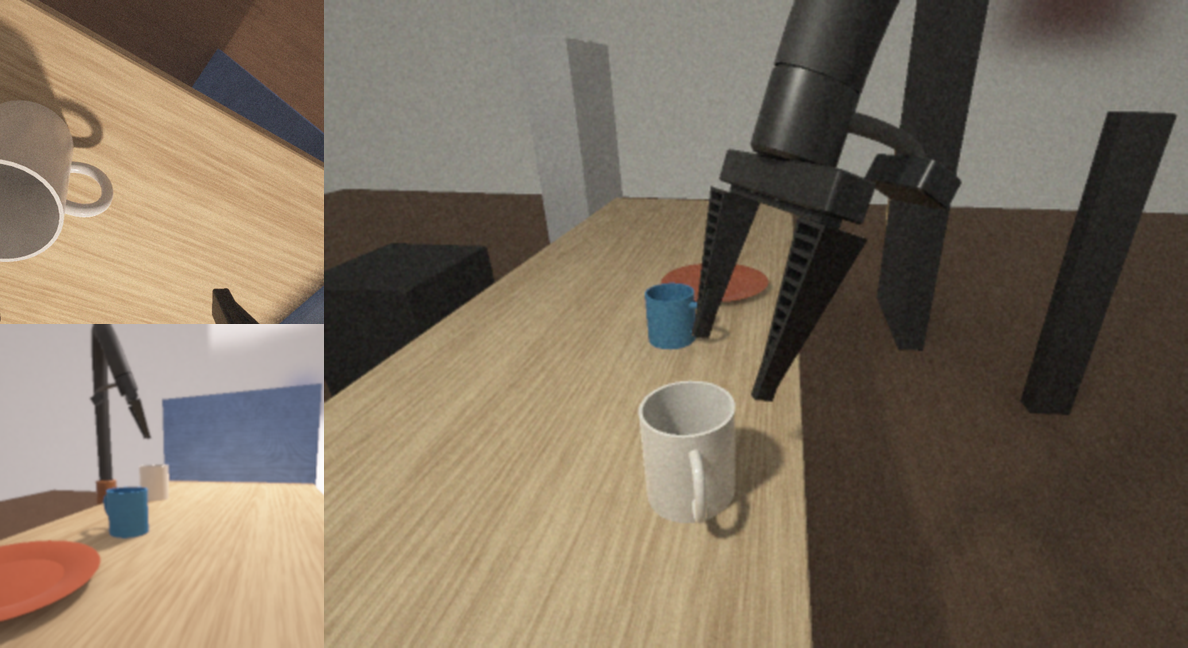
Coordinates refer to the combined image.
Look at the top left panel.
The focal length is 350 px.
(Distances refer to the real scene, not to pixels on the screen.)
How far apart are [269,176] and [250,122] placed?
0.192 ft

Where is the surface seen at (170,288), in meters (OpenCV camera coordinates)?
(0.010, 0.155, 0.438)

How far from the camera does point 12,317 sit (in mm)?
427

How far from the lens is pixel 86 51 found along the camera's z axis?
11.04 inches

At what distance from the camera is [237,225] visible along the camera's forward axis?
15.75 inches

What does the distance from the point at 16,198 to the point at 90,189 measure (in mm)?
72

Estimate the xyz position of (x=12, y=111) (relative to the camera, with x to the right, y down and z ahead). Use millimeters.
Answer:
(-118, -40, 270)

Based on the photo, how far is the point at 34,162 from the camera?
22.3 cm

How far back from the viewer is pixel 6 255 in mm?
252

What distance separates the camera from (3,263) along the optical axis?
0.381 m

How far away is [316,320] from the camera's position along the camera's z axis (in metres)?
0.462

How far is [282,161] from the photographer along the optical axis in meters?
0.364
